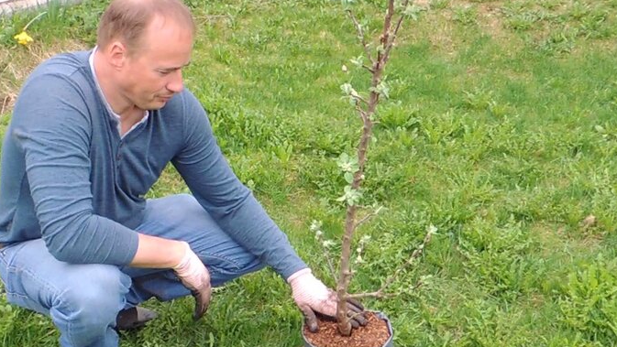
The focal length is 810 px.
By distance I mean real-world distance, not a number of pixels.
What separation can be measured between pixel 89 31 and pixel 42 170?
124 inches

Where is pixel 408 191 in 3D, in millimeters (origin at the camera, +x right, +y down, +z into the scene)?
(448, 83, 3646)

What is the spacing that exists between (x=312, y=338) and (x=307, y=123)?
2.08 metres

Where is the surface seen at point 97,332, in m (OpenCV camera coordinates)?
(-0.59, 0.45, 2.23)

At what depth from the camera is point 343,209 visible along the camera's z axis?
3.53 m

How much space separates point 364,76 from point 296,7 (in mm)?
1275

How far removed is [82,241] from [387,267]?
4.32 ft

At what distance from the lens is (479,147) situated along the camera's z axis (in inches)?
156

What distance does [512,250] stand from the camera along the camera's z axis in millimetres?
3207

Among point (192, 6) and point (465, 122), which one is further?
point (192, 6)

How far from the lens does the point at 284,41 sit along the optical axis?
5381 millimetres

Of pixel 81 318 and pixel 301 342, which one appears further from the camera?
pixel 301 342

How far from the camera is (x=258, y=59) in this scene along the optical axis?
509 cm

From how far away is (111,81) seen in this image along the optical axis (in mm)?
2192

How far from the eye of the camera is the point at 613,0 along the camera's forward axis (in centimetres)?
616

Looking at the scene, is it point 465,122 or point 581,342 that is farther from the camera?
point 465,122

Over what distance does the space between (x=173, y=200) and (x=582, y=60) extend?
3385mm

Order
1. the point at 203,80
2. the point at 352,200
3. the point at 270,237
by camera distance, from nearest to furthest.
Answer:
1. the point at 352,200
2. the point at 270,237
3. the point at 203,80

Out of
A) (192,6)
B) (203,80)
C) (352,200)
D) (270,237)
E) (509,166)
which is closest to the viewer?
(352,200)

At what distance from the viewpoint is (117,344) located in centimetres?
243

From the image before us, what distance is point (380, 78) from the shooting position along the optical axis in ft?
6.94

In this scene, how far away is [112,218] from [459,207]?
5.22 feet

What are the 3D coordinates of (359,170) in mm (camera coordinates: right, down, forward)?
(135, -7, 2140)
